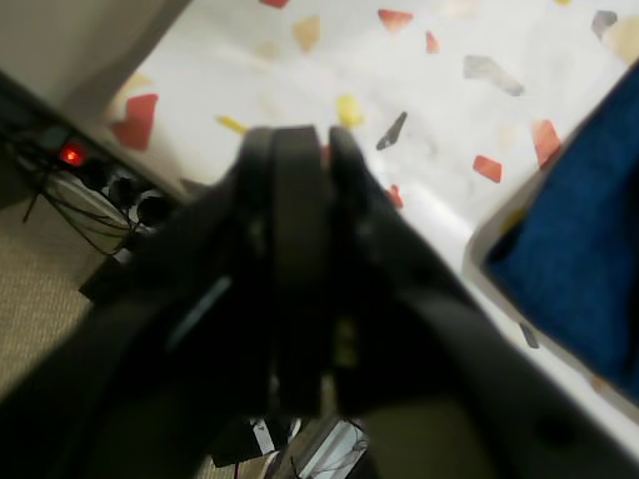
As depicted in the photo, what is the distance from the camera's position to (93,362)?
0.232ft

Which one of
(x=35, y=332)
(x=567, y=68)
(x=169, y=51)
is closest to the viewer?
(x=169, y=51)

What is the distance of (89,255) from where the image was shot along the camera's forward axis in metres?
0.927

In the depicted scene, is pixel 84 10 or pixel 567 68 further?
pixel 567 68

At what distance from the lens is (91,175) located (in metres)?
0.841

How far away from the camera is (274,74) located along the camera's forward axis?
174 millimetres

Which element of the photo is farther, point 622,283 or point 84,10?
point 622,283

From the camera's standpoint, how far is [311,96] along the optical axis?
179 mm

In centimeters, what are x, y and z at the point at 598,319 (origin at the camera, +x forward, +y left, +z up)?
(19.7, -7.9, -2.2)

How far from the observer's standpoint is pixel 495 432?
0.064 meters

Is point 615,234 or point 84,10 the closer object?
point 84,10

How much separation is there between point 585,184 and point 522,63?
3.9 cm

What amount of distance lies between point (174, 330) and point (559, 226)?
0.145m

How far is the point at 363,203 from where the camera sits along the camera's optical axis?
3.93 inches

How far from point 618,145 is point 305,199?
133mm

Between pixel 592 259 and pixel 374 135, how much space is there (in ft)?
0.235

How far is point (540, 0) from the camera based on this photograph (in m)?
0.189

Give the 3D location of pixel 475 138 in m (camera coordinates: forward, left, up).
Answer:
(0.193, -0.044, 0.029)

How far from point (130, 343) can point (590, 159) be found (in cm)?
16.2

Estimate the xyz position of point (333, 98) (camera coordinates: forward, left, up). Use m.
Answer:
(0.181, -0.003, 0.038)

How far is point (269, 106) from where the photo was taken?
173mm

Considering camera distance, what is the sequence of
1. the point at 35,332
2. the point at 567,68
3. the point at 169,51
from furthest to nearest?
the point at 35,332
the point at 567,68
the point at 169,51
